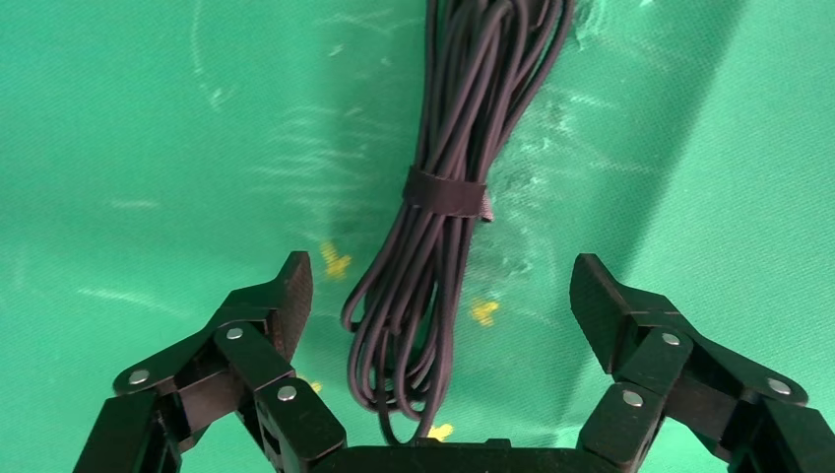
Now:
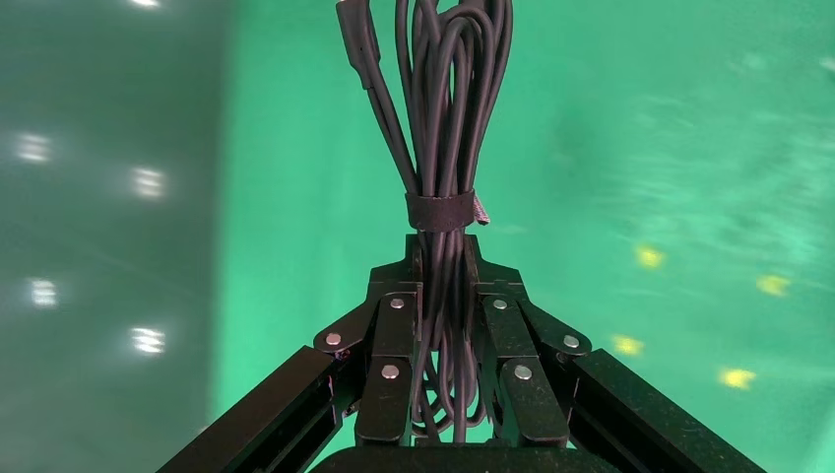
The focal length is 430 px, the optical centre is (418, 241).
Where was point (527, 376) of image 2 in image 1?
on the gripper
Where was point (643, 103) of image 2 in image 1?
[332, 26]
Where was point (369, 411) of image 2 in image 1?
on the gripper
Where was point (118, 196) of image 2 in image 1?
out of view
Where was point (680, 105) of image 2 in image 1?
[384, 39]
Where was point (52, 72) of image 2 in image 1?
out of view
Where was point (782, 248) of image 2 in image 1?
[503, 271]
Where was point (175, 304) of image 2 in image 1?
out of view
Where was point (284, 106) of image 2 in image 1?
out of view
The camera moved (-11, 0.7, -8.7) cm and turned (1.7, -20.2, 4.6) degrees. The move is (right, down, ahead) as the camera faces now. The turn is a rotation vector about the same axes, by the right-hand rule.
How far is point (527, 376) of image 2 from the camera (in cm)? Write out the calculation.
In image 1: it moves with the camera, so can't triangulate
Depth by eye ≈ 9.2 cm
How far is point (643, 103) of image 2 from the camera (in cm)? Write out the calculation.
In image 1: (332, 26)
Lens distortion: small
Corrected for the turn = (332, 26) rotated by (-1.7, 20.2, -4.6) degrees = (469, 46)
Parallax in x = 469 − 643 = -174 px
Pixels from centre = 469 − 418 = 51 px
Depth = (focal length × move right − pixels from centre × move ahead) ÷ parallax = (430 × (-11) − 51 × (-8.7)) ÷ (-174) = (-4730 − (-443.7)) ÷ (-174) = -4286.3 ÷ (-174) = 24.6 cm
